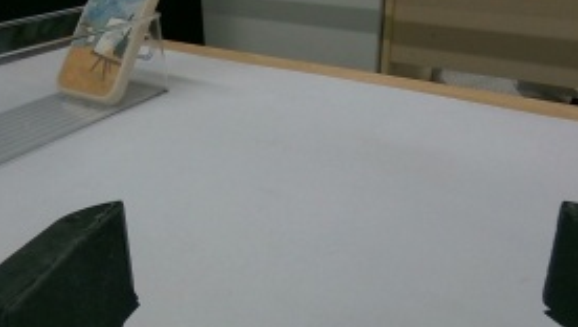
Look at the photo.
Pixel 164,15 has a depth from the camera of 62.1 inches.
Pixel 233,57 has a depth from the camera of 22.6 inches.
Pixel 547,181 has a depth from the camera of 11.5 inches.
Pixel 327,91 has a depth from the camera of 17.5 inches.
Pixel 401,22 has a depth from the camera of 57.9 inches.
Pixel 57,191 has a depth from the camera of 11.7 inches.
